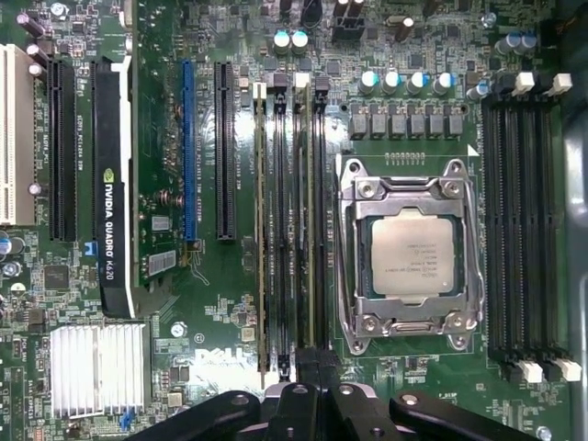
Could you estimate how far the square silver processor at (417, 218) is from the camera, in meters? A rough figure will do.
0.19 meters.
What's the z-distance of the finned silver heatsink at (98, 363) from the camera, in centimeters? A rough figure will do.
17 centimeters.
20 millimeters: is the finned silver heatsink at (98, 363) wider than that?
Yes.
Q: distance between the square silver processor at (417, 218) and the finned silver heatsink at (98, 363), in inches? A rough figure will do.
7 inches.
